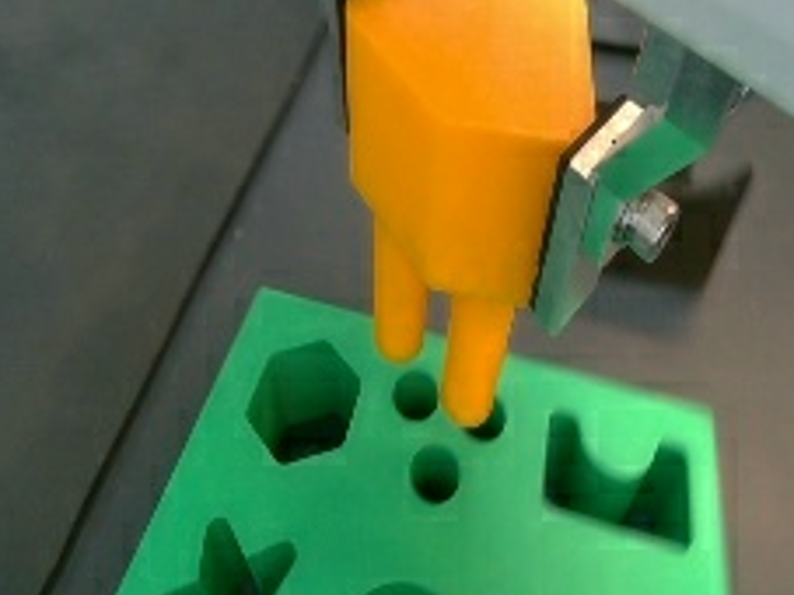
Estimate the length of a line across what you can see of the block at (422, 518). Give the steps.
Physical span ≈ 23.4 cm
Edge pixels: (155, 518), (718, 518)
Apparent span = 718 − 155 = 563 px
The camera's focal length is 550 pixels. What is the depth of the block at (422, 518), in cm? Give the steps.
Distance from the camera = focal length × physical span ÷ apparent span = 550 × 23.4 ÷ 563 = 22.9 cm
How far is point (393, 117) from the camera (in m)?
0.126
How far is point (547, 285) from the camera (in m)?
0.130
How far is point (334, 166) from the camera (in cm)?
42.2
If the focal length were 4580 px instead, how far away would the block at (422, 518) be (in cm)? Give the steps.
Distance from the camera = focal length × physical span ÷ apparent span = 4580 × 23.4 ÷ 563 = 190.4 cm
